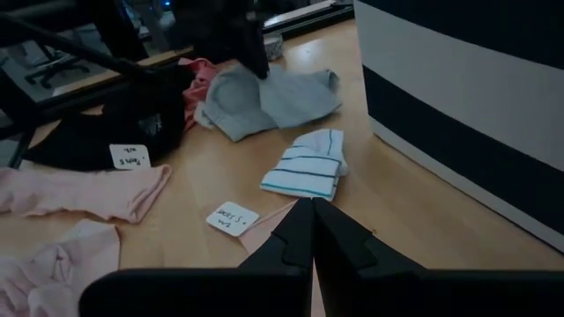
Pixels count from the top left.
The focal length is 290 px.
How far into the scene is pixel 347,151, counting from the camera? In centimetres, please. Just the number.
34.2
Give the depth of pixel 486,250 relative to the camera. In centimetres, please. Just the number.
23.0
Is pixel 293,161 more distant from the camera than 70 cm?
No
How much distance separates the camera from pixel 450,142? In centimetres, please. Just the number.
24.5
